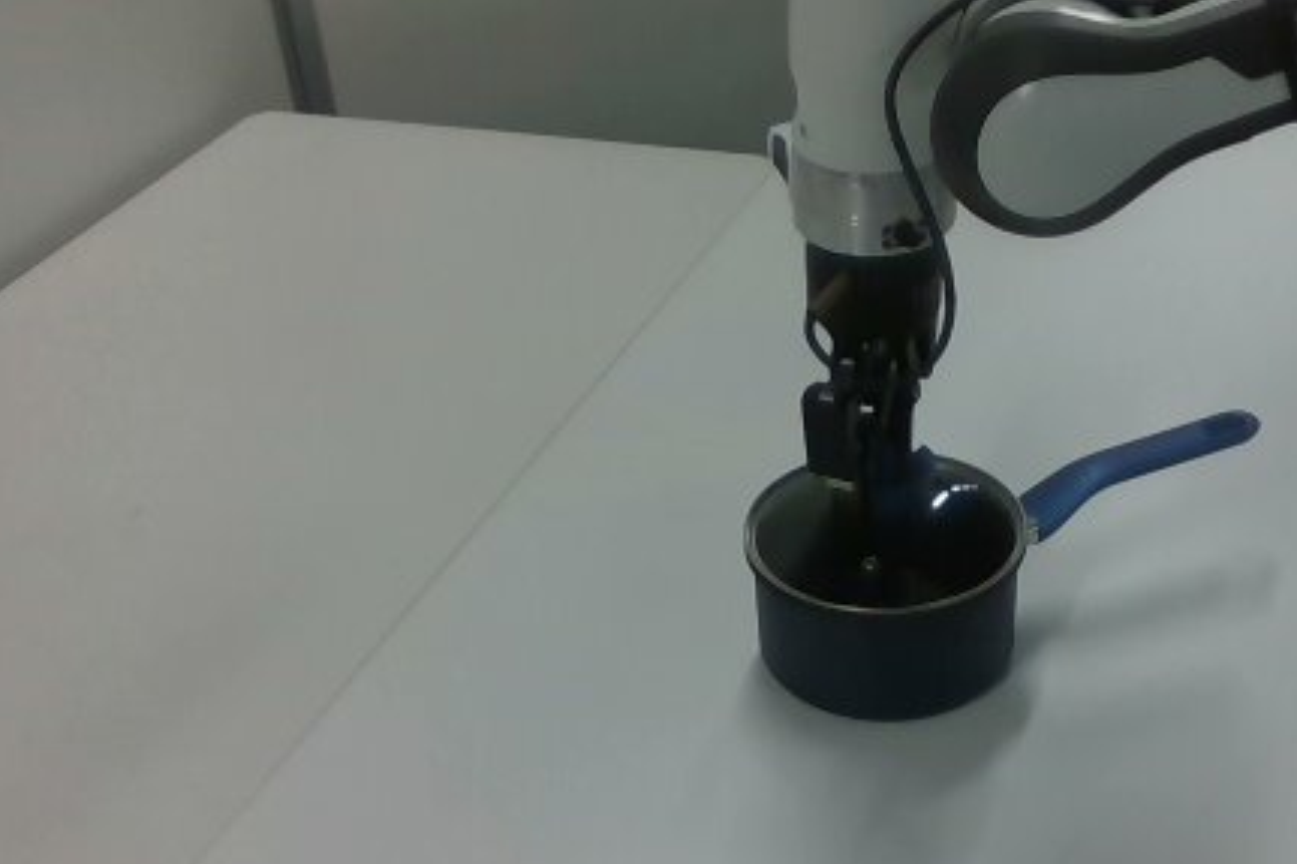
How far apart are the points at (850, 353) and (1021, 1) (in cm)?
22.5
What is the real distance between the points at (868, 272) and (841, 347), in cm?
5.0
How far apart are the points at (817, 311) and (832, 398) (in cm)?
5.0
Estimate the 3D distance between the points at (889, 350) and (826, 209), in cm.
11.2
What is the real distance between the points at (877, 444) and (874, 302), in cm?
15.4
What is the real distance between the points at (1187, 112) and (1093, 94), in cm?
4.3
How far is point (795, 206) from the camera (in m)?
0.962
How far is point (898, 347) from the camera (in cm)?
103.2
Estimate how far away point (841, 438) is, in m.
0.993
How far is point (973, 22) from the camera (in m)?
0.852
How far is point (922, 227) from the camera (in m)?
0.941
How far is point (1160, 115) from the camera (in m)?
0.797
